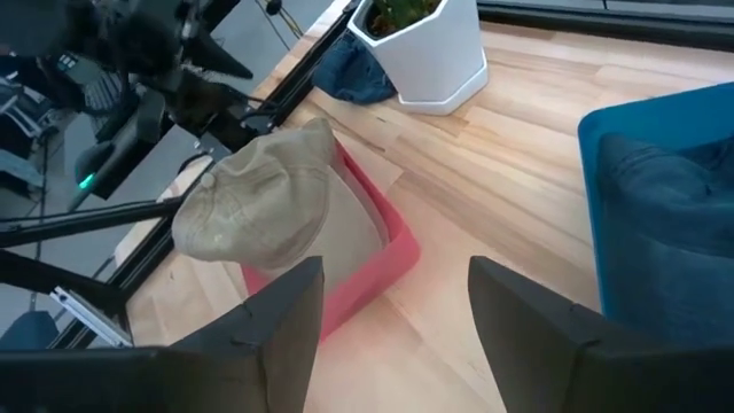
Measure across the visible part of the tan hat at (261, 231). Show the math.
Actual span ≈ 18.1 cm
Edges: (210, 261), (355, 179)
Span in the image = √((355 − 210)² + (261 − 179)²) = 167 px
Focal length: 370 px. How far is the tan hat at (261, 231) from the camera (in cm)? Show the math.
Distance from the camera = focal length × actual span / span in the image = 370 × 18.1 / 167 = 40.1 cm
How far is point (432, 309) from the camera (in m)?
0.37
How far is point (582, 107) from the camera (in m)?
0.40
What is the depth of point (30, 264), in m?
0.56
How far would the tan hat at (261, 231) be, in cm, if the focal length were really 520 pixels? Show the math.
Distance from the camera = focal length × actual span / span in the image = 520 × 18.1 / 167 = 56.4 cm
